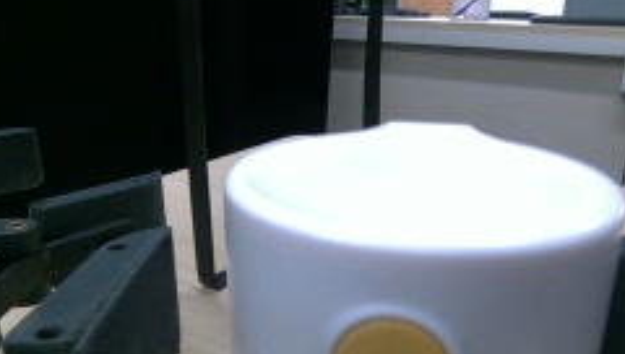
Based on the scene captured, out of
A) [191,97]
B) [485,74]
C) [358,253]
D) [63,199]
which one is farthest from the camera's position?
[485,74]

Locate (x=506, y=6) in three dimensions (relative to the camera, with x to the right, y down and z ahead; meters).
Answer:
(1.491, -1.300, 4.414)

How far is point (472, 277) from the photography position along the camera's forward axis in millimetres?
62

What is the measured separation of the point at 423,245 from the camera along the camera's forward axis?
6.2 centimetres

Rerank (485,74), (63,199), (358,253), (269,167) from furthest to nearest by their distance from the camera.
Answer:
(485,74) > (63,199) > (269,167) > (358,253)

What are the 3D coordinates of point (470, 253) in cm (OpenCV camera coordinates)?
(1.7, 0.9, 6.2)

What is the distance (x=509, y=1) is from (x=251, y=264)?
4.77m

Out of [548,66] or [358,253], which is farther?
[548,66]

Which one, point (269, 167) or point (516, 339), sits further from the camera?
point (269, 167)

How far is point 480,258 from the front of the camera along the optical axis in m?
0.06

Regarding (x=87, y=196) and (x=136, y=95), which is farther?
(x=136, y=95)

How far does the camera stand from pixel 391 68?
1722 millimetres

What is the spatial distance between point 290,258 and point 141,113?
1.52 meters

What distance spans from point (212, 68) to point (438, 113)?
0.66 metres

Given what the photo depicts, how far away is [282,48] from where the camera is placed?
150.9cm

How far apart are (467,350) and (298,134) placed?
1.49 meters

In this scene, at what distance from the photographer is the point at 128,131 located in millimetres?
1493

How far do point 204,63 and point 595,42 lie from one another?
100.9 cm

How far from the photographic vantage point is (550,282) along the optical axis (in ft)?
0.22

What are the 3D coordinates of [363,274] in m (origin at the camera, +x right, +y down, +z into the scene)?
(0.006, 0.011, 0.064)

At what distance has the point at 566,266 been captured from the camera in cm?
6.6

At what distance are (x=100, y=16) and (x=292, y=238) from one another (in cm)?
146.1

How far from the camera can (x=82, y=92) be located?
1.37m
